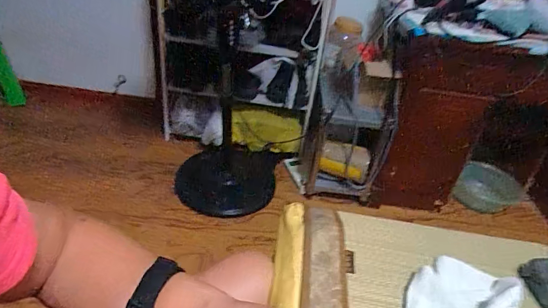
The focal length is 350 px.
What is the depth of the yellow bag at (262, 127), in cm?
149.0
